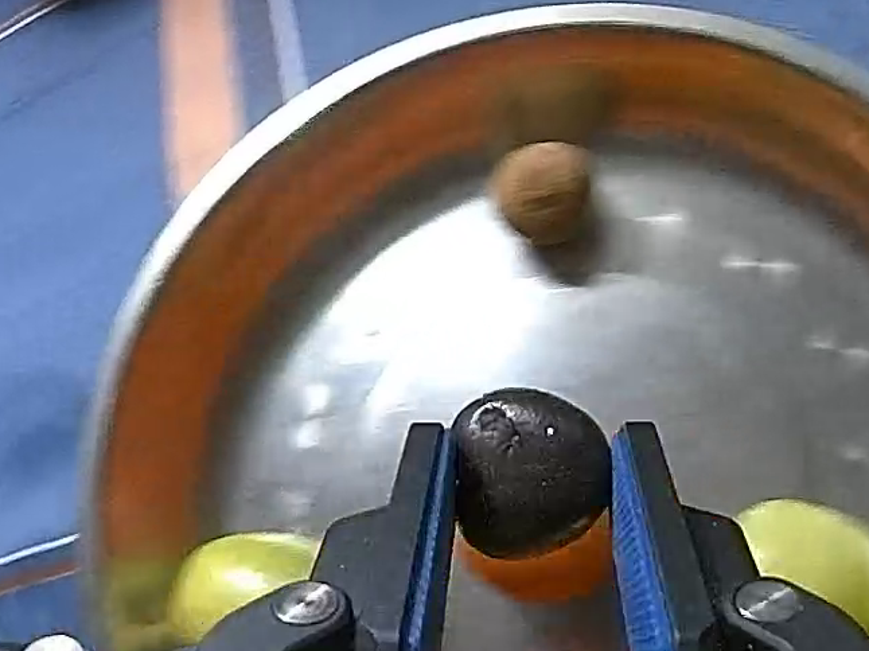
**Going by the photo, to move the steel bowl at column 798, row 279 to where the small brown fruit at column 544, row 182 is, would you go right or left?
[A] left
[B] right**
A

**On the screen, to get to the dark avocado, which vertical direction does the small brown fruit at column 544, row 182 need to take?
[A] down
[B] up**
A

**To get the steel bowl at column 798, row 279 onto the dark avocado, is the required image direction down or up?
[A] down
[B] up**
A

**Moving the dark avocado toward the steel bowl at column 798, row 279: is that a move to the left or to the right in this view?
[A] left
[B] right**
B

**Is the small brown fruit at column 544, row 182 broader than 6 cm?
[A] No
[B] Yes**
A

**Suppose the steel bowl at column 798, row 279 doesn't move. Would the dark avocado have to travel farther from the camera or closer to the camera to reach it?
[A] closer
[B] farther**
B

